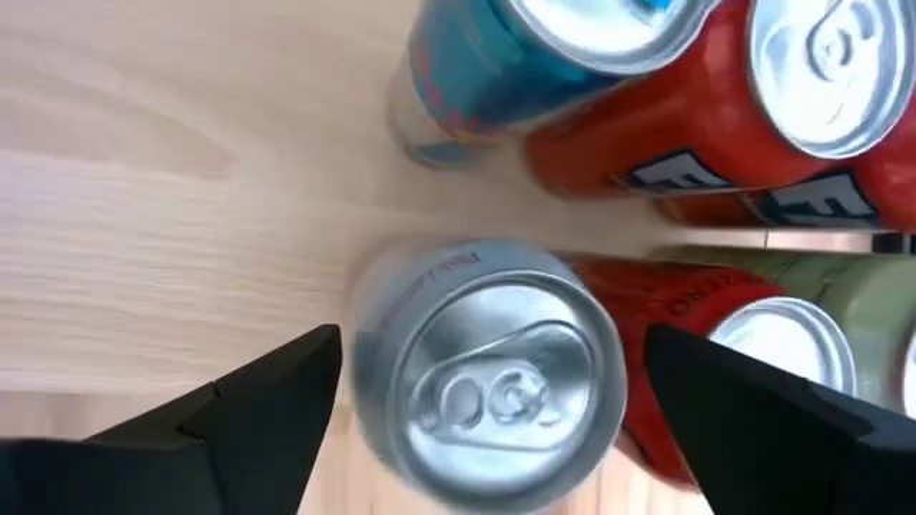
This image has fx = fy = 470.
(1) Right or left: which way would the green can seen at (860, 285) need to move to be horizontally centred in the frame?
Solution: left
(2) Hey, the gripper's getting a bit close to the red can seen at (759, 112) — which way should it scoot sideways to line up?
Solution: right
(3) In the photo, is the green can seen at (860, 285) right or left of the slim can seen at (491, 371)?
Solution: right
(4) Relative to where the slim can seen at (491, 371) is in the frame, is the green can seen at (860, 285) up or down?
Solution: up
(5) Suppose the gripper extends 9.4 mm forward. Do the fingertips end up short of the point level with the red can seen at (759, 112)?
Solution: Yep
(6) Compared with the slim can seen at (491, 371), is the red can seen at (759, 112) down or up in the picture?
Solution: up
